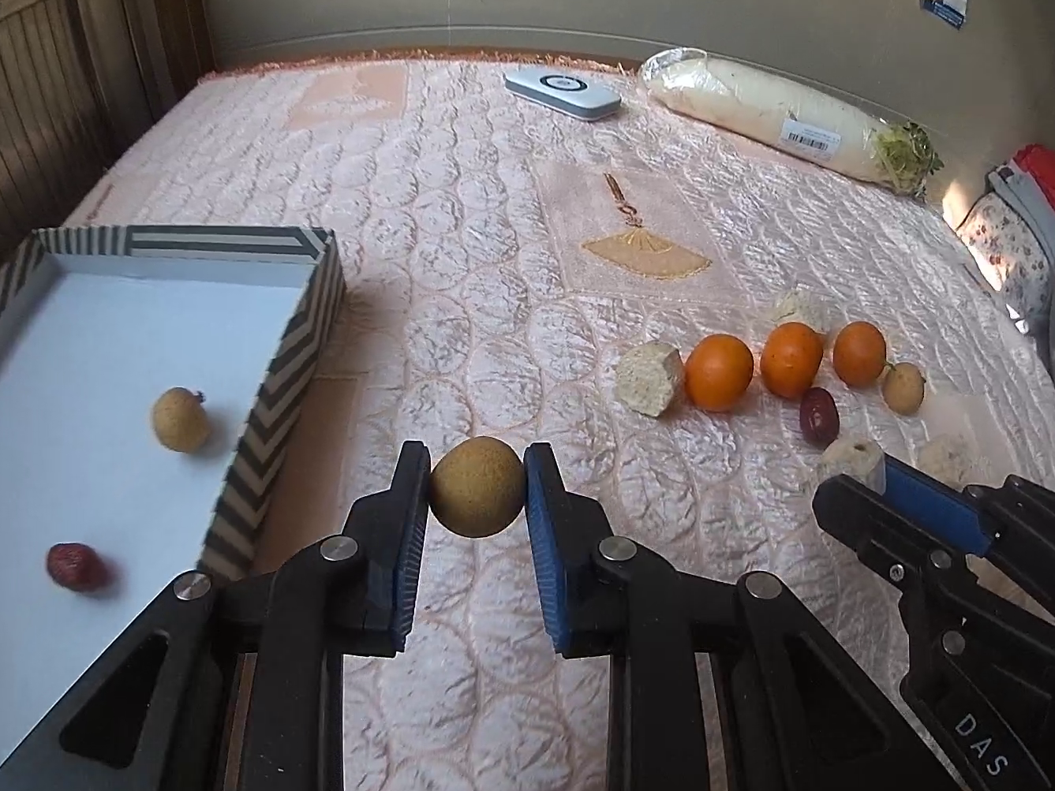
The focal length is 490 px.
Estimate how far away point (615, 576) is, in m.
0.073
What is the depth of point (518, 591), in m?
0.143
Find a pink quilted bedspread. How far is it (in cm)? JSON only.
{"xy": [480, 207], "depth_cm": 27.5}
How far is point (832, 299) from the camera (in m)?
0.238
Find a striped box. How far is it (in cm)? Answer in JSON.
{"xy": [279, 373], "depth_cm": 15.7}
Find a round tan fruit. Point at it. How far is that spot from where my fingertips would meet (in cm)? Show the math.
Where the fingertips would meet: at (471, 470), depth ≈ 13.1 cm
Round tan fruit: at (478, 487), depth ≈ 10.8 cm
Forward = object depth − fingertip depth = 10.8 − 13.1 = -2.3 cm
Right of the fingertips ≈ 0.2 cm
Down from the fingertips ≈ -0.2 cm
Total distance = √(forward² + right² + down²) = √((-2.3)² + 0.2² + (-0.2)²) = 2.3 cm
